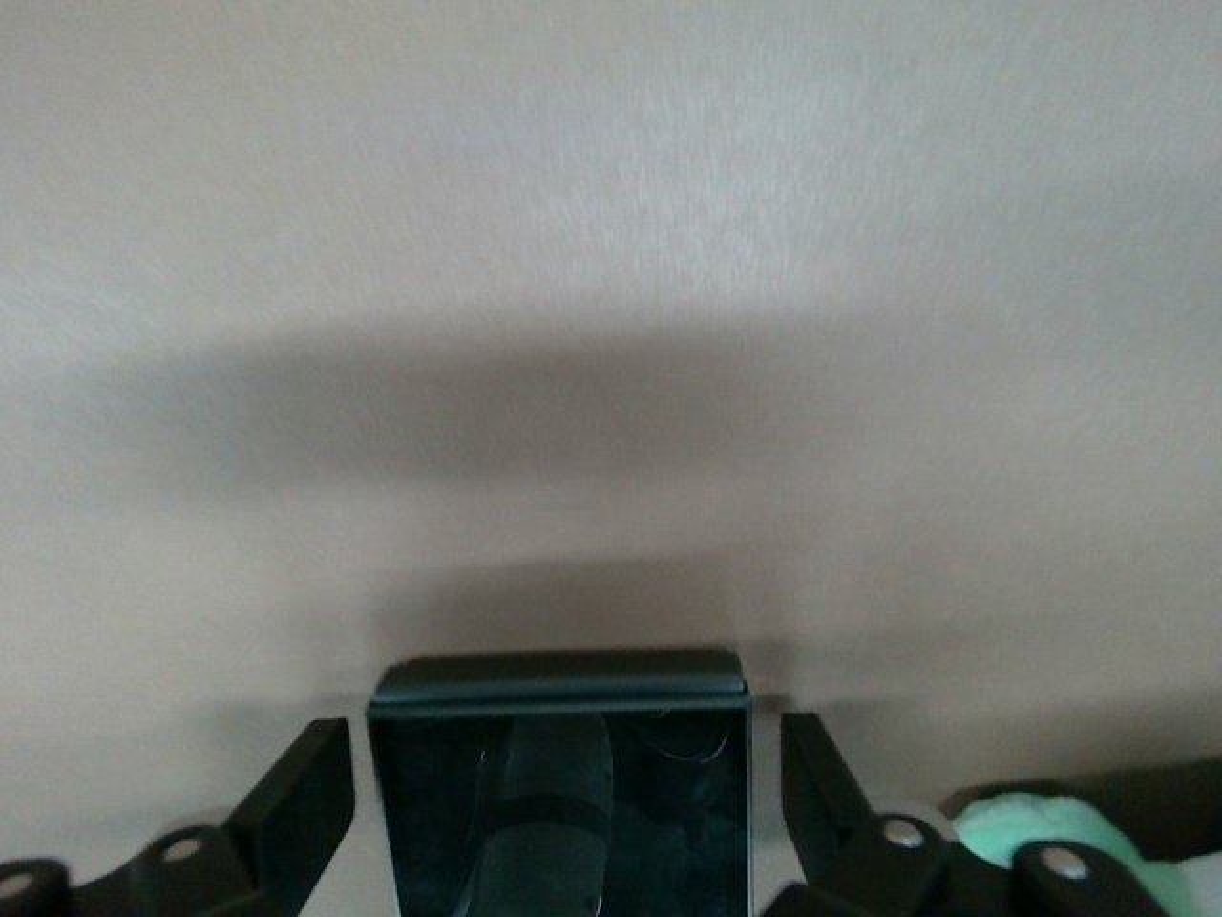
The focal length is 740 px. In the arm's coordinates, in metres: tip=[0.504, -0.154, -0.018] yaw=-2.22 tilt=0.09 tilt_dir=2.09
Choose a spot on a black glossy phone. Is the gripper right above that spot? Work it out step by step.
Black glossy phone: at (631, 765)
Going straight down, the gripper lands at: (567, 730)
Offset right in the picture ~ 0.014 m
Offset up in the picture ~ 0.006 m (measured in the arm's xy plane; from this camera angle, the point appears below the landing spot)
Picture right, in the arm's axes = (cos(yaw), sin(yaw)) = (cos(-2.22), sin(-2.22)) = (-0.605, -0.797)
Picture up, in the arm's axes = (-sin(yaw), cos(yaw)) = (0.797, -0.605)
Move = offset right * picture right + offset up * picture up = 0.014 * (-0.605, -0.797) + 0.006 * (0.797, -0.605) = (-0.004, -0.015) m
New position = tip + move = (0.504, -0.154) + (-0.004, -0.015) = (0.500, -0.169) m
Length of the move = sqrt((-0.004)**2 + (-0.015)**2) = 0.016 m
Lined up (within 0.02 m)? 0.016 < 0.02, so yes
